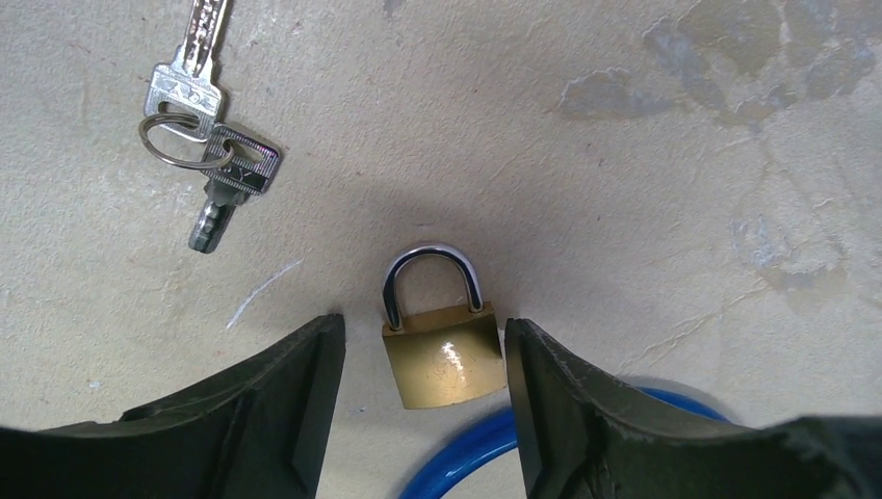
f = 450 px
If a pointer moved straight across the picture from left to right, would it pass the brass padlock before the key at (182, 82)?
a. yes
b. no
b.

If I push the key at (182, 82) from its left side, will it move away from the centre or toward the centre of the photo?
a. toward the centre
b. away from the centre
a.

